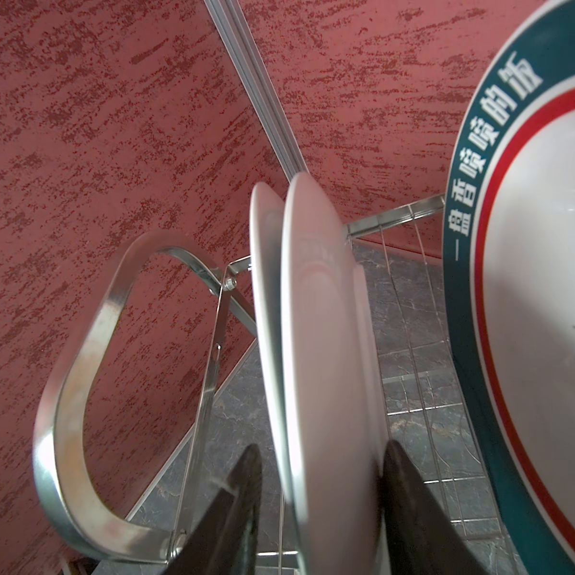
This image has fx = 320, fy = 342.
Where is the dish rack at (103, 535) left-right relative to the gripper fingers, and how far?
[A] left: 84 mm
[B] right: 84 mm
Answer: A
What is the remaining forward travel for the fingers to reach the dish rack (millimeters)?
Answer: 11 mm
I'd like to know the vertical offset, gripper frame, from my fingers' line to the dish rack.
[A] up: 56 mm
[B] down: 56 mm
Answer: B
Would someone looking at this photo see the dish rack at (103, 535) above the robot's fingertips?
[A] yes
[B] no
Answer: B
